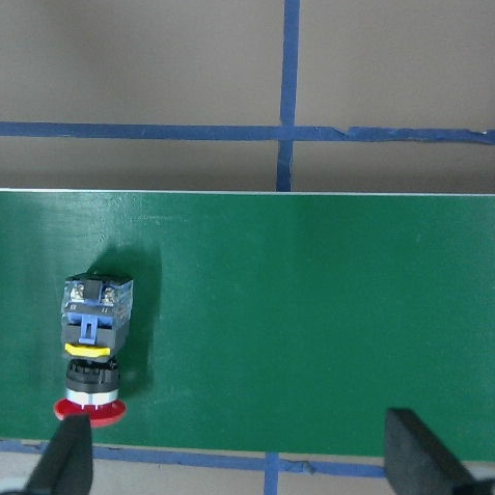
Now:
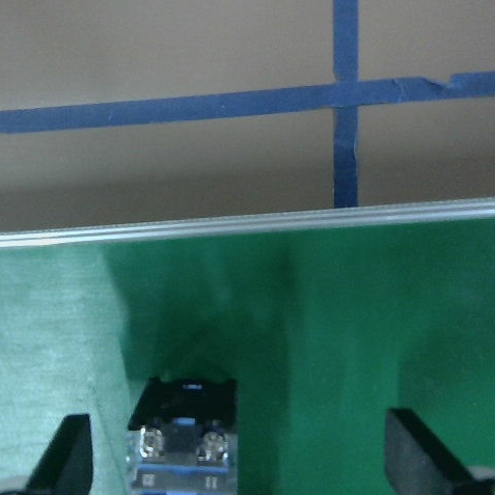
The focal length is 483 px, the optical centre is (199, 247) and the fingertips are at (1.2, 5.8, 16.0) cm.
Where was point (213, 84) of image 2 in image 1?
[207, 120]
